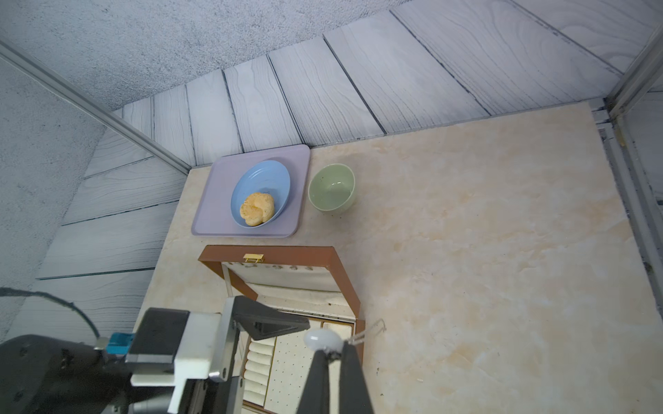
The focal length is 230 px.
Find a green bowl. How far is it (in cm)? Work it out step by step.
Pixel: (332, 193)
Edges: (308, 188), (355, 188)
Apparent size = 355 − 308 = 47 px
Physical size ≈ 11.2 cm
Depth = focal length × physical size / apparent size = 230 × 11.2 / 47 = 54.8 cm
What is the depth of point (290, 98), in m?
0.565
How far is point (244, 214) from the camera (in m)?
0.607
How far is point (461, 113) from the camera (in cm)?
50.1
